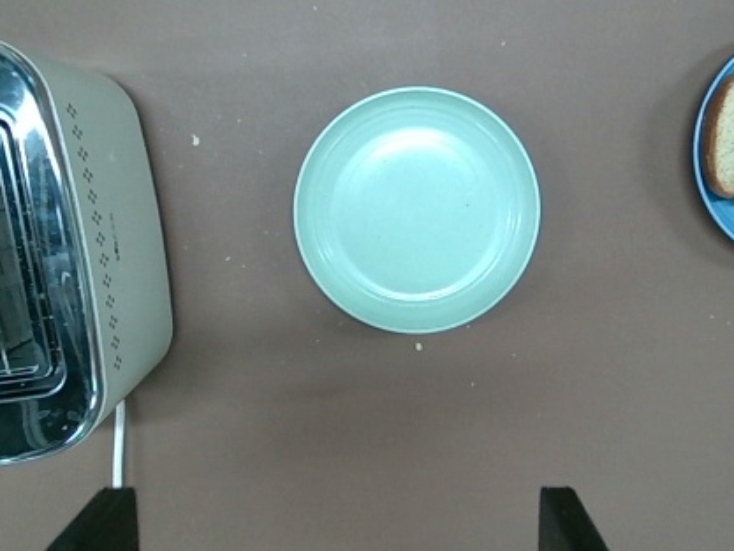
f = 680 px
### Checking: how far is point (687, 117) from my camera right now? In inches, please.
Point (687, 117) sits about 22 inches away.

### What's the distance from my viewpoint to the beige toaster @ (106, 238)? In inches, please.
It's 17 inches away.

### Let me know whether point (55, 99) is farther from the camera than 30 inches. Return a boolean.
False

